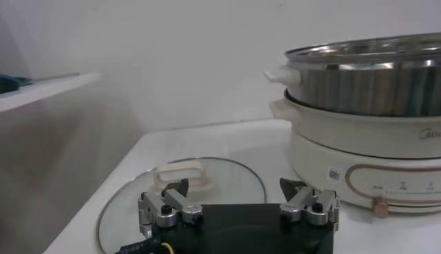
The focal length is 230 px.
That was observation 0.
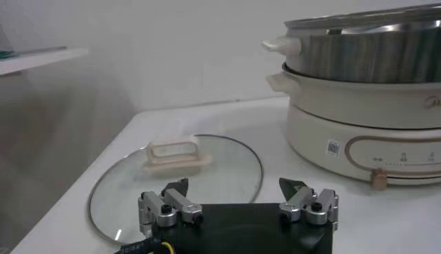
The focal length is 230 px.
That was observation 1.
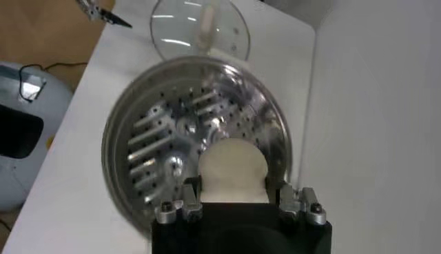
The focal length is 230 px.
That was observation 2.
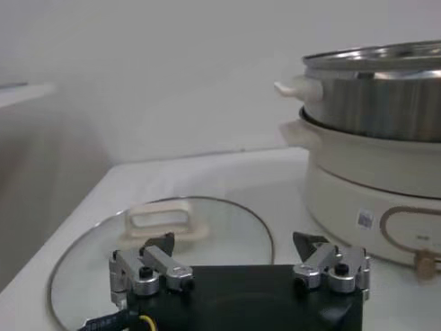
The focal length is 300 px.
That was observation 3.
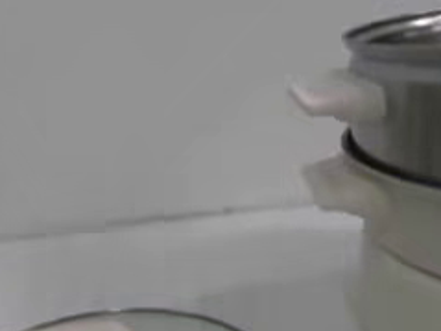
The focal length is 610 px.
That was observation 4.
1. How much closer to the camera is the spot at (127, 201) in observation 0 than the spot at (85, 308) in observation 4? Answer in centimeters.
13.3 centimetres
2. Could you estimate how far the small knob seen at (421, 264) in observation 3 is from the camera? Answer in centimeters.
about 28.7 centimetres
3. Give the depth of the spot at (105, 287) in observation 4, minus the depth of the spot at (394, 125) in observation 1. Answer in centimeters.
31.3 centimetres
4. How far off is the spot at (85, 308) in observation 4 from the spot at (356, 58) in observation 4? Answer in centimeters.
about 32.7 centimetres
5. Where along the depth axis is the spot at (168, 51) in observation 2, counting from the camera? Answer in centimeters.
about 58.6 centimetres
